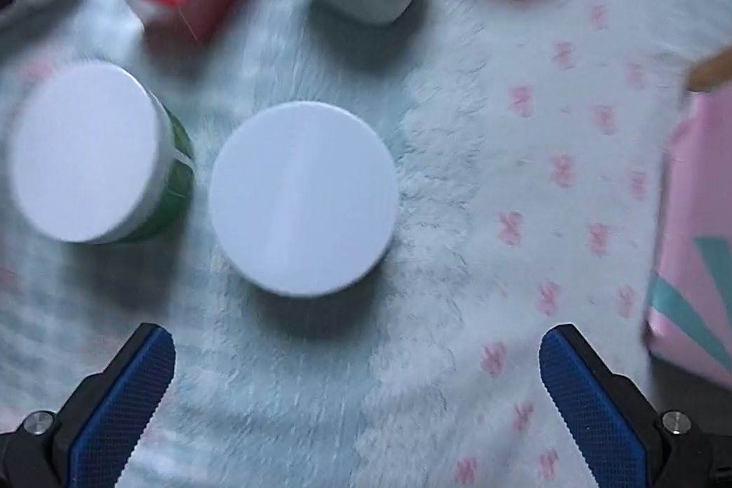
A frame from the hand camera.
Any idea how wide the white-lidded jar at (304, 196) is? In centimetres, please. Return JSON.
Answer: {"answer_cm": 6.8}
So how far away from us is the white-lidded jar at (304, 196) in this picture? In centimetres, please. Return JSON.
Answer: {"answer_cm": 15.2}
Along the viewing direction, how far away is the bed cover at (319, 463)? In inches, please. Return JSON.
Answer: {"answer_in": 6.8}
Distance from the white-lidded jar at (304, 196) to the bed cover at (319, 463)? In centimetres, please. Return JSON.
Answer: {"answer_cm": 12.3}
